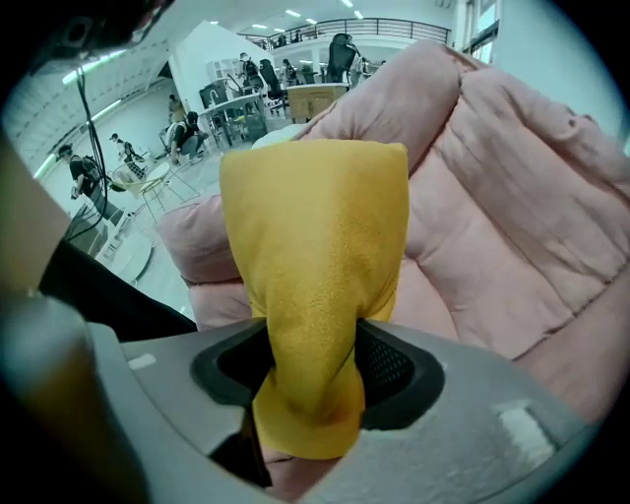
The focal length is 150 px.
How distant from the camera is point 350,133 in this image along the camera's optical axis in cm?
19.5

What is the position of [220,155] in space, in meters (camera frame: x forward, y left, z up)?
(1.955, 1.558, 1.506)

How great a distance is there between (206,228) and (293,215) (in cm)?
22.4

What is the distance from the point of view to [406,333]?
0.197 ft

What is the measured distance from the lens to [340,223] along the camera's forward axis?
0.07 metres

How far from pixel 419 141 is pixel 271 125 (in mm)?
3016

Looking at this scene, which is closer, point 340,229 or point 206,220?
point 340,229

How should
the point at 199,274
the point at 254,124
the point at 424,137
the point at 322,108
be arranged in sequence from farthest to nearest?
1. the point at 254,124
2. the point at 322,108
3. the point at 199,274
4. the point at 424,137

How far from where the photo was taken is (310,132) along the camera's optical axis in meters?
0.21

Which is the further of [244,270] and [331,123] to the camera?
[331,123]

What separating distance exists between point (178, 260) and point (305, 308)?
32.0 centimetres

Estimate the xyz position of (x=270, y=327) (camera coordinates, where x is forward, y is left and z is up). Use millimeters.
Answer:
(76, 26, -46)

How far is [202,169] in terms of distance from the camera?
5.829 feet

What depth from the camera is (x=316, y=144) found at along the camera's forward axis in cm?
7.6

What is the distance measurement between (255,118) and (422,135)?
2.81 m

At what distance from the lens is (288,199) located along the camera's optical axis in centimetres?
7.4

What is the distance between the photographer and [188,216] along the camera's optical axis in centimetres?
20.5
